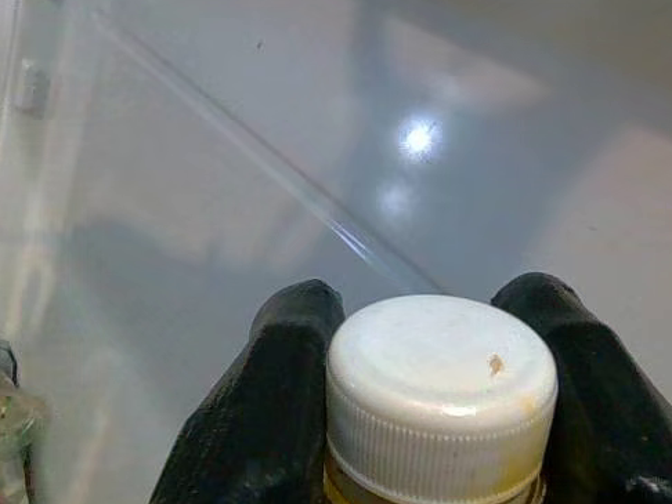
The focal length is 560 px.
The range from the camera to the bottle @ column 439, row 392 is 0.060 m.
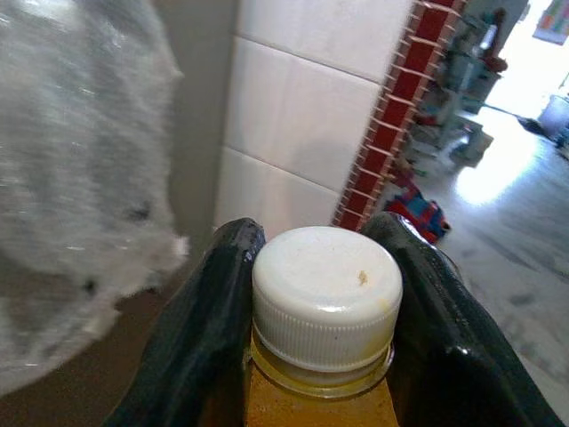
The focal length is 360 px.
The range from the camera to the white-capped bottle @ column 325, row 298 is 0.061 m.
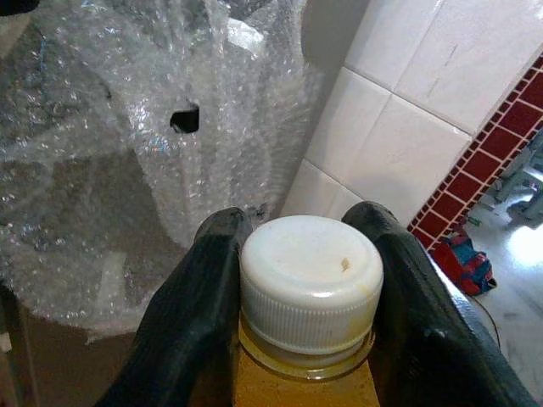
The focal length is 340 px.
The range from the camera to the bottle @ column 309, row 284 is 0.062 m.
